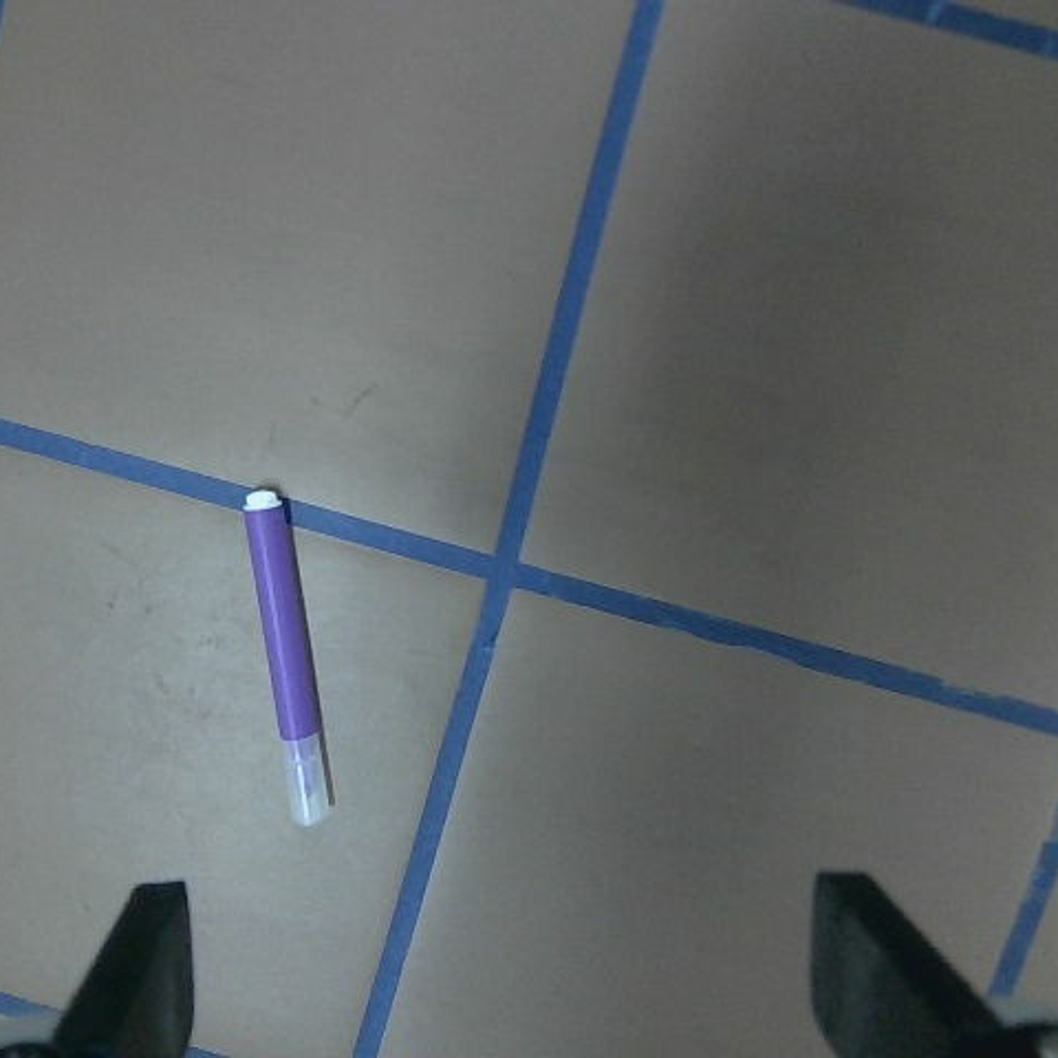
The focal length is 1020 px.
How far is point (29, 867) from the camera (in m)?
0.43
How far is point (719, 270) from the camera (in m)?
0.38
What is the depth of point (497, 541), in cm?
40.1
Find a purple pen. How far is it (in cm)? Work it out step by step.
Position in the image: (265, 519)
Opposite edges: (262, 489), (316, 822)
Size in pixels = √((316 - 262)² + (822 - 489)²) = 337 px
True size ≈ 13.6 cm
Distance from the camera = focal length × true size / size in pixels = 1020 × 13.6 / 337 = 41.2 cm
